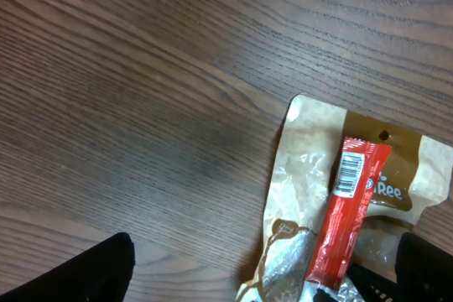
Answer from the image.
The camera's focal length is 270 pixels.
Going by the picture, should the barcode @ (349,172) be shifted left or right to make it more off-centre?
right
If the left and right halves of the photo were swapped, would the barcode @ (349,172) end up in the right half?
no
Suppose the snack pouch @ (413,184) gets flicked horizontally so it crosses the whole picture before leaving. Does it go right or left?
left
